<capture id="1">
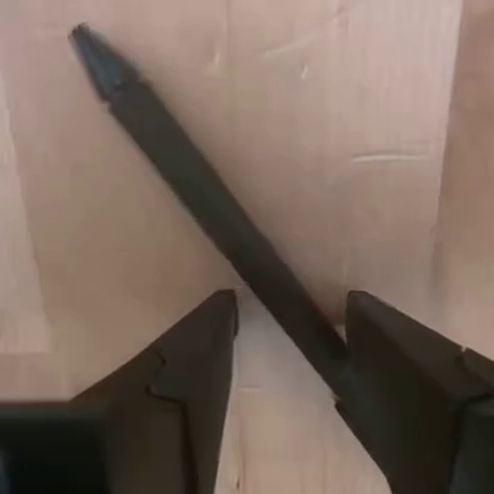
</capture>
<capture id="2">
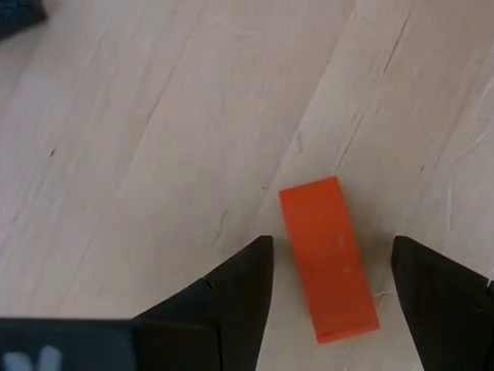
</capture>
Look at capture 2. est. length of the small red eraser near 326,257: 1.8 inches.
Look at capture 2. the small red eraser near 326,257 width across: 0.7 inches.
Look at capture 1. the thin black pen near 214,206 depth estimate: 3.3 inches.
